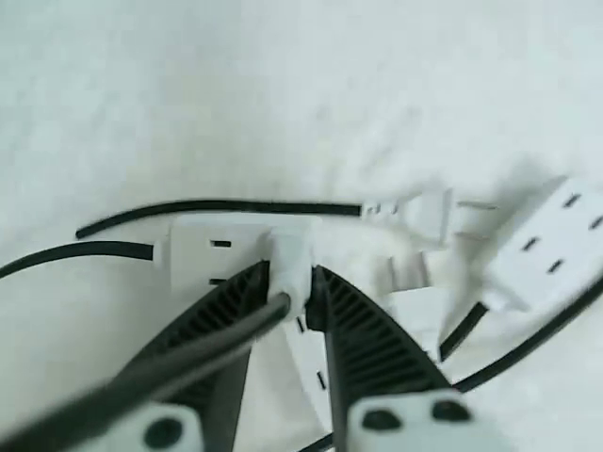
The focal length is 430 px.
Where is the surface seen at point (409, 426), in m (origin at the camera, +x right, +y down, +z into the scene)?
(0.019, 0.035, 0.073)

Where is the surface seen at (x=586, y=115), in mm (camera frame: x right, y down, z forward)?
(126, -45, 186)

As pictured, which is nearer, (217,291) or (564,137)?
(217,291)

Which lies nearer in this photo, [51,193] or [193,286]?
[193,286]

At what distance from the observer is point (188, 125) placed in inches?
8.06

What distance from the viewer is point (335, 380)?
0.090 m

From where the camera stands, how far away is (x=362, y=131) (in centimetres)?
19.5

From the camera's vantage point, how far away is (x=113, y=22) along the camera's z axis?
0.218 meters

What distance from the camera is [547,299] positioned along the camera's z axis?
170mm

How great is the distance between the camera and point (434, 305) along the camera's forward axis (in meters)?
0.177

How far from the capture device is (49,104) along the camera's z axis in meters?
0.214

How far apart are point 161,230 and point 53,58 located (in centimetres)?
10.9

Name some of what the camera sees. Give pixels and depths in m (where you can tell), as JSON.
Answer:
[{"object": "white plug", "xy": [287, 247], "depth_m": 0.130}, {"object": "black cable", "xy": [85, 252]}, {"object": "socket block", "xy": [203, 254], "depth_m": 0.143}]

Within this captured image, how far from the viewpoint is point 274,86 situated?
0.667 ft

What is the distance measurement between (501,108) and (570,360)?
109 millimetres

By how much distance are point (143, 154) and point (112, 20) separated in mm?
75

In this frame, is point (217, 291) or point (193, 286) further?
point (193, 286)

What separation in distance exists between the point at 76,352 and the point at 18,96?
0.132 meters
